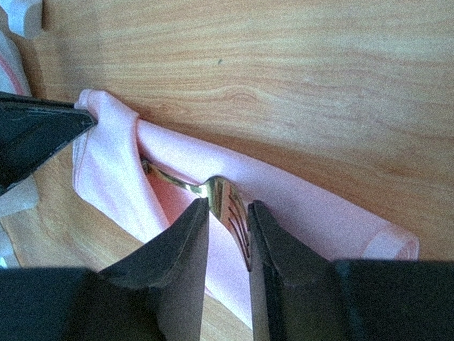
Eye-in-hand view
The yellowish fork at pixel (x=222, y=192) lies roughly 0.016 metres from the fingertips.
